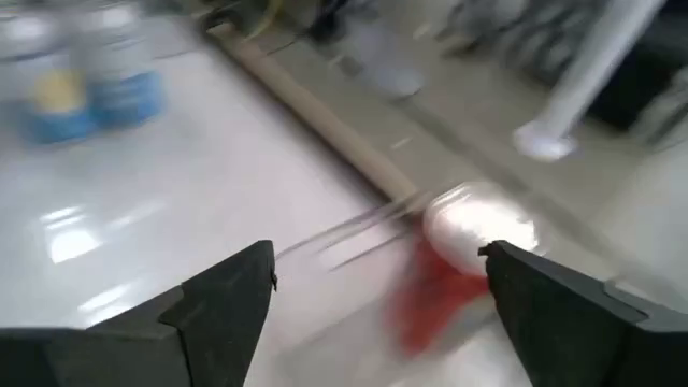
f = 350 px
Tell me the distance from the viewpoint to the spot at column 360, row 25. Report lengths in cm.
299.3 cm.

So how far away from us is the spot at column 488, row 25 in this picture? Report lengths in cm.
332.7 cm.

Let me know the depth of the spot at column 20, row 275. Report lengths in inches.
10.0 in.

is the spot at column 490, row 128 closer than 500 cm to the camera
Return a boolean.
True

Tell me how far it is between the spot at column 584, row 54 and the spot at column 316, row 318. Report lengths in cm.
204.8 cm.

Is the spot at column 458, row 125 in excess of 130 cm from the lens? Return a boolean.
True

